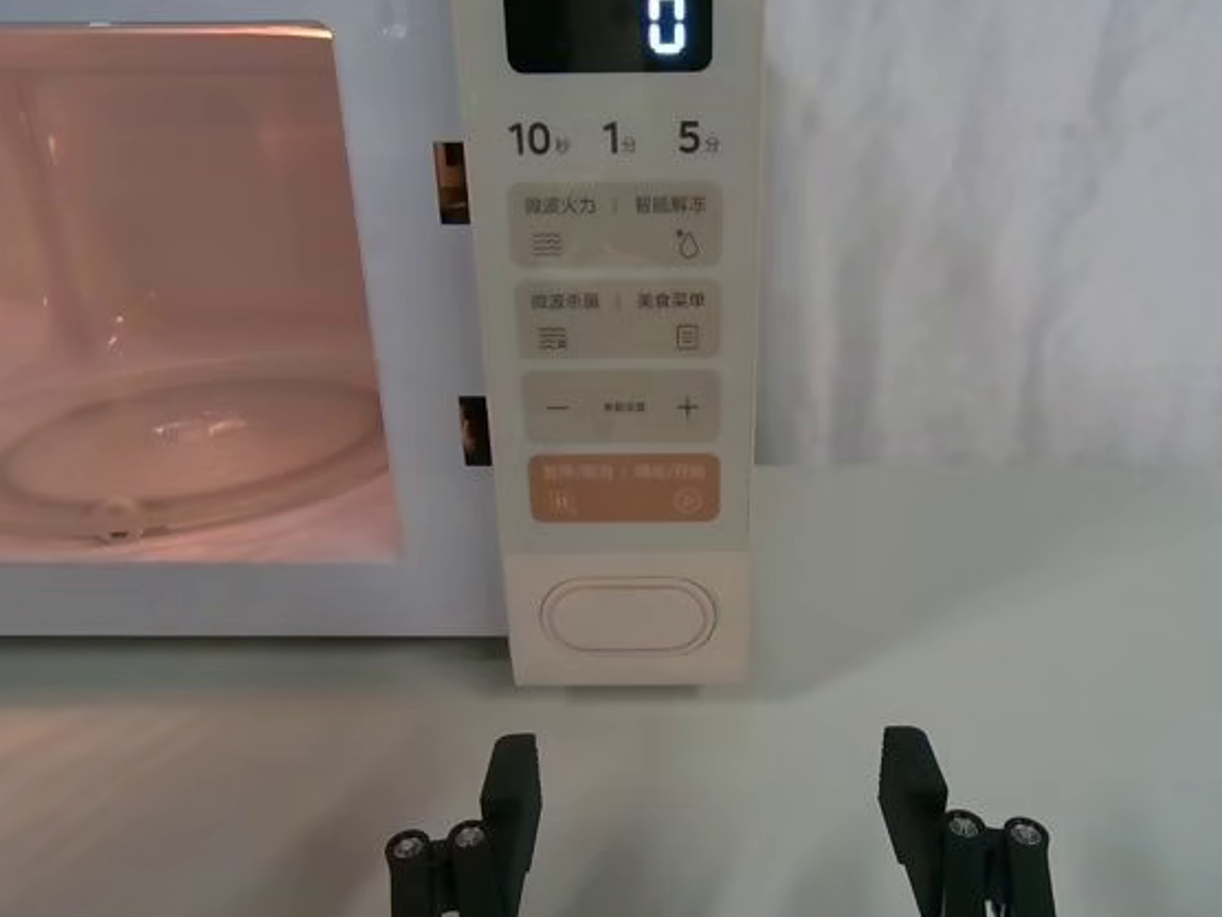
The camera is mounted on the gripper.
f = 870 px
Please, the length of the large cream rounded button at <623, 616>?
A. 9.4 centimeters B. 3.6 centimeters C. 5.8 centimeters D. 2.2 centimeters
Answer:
C
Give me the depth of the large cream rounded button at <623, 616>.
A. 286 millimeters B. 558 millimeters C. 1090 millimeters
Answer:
A
